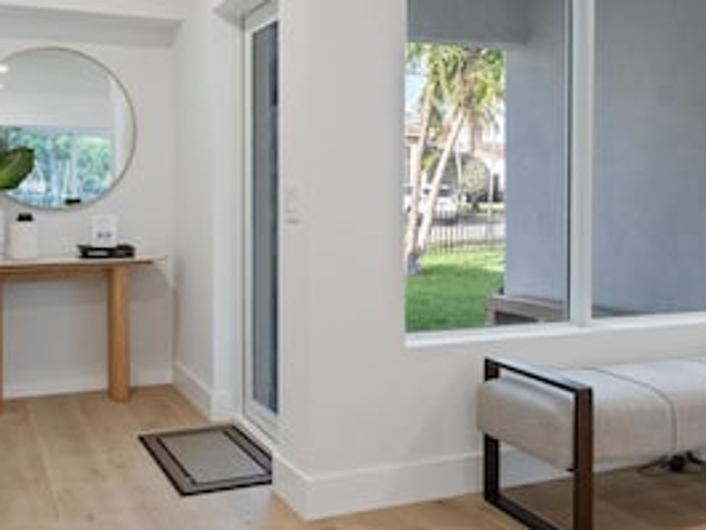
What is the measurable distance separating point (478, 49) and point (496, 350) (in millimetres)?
1270

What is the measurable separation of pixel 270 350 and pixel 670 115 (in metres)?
2.19

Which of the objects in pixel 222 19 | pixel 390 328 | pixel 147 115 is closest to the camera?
pixel 390 328

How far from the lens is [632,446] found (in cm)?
291

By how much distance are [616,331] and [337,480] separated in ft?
4.56

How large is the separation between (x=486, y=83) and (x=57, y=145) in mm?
2508

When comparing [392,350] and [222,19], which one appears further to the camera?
[222,19]

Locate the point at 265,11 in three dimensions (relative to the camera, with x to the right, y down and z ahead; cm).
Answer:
(-43, -122, 379)

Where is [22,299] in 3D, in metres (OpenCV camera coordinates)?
(-1.90, 0.19, 4.56)

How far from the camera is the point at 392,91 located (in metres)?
3.04

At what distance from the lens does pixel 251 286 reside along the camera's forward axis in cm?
416

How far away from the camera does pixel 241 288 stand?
4.26 m

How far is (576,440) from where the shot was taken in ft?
9.03

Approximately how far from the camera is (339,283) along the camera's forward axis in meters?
3.01

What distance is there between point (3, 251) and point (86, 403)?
0.96 m

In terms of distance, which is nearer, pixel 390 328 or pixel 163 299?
pixel 390 328

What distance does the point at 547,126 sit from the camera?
361 cm

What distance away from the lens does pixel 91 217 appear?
15.3 feet

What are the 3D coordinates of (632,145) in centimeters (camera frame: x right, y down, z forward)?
(127, -56, 381)

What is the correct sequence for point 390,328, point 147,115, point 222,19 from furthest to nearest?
point 147,115 > point 222,19 > point 390,328

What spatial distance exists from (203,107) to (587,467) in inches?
102

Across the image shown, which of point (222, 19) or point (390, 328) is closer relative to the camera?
point (390, 328)

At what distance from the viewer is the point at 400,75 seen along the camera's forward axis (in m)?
3.04
